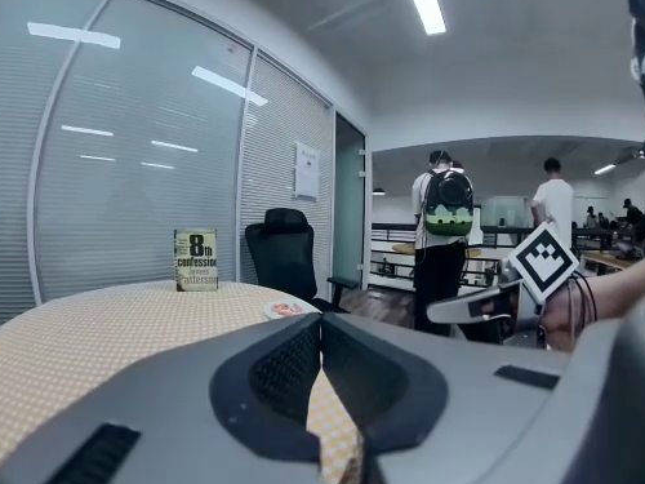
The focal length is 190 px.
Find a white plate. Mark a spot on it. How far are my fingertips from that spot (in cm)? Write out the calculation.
Where the fingertips would meet: at (326, 310), depth ≈ 11.0 cm
White plate: at (301, 309), depth ≈ 60.7 cm
Forward = object depth − fingertip depth = 60.7 − 11.0 = 49.7 cm
Right of the fingertips ≈ -4.6 cm
Down from the fingertips ≈ 23.8 cm
Straight-line distance = √(forward² + right² + down²) = √(49.7² + (-4.6)² + 23.8²) = 55.3 cm
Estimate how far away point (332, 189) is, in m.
2.056
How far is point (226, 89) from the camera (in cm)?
108.7
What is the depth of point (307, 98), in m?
1.742
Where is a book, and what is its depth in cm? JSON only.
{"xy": [195, 247], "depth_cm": 70.1}
